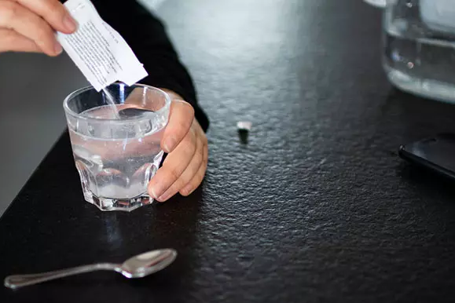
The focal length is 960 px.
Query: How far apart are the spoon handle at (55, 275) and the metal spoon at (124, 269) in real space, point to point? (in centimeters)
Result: 5.0 centimeters
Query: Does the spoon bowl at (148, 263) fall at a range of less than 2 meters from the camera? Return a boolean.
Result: true
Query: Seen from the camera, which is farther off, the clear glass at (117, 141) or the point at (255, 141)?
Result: the point at (255, 141)
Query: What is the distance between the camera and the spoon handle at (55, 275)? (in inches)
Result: 27.4 inches
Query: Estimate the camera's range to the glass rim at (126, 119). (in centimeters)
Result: 78.2 centimeters
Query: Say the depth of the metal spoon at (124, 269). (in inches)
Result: 27.5 inches
